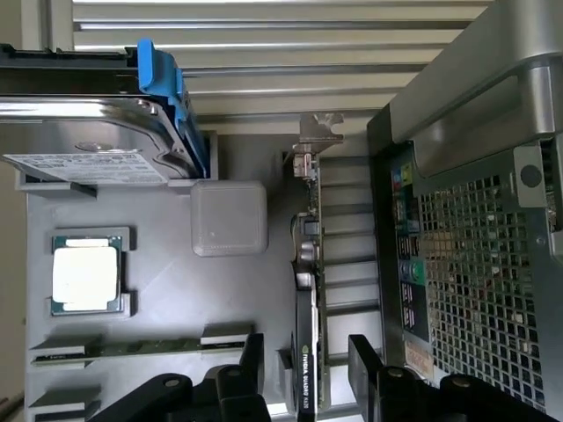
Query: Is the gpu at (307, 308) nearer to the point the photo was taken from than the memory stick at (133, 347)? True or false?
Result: true
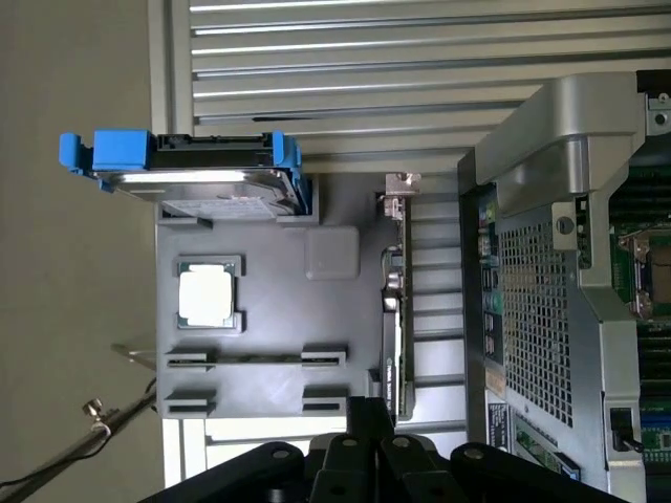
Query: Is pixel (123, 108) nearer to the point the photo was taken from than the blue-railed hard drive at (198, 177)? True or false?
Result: false
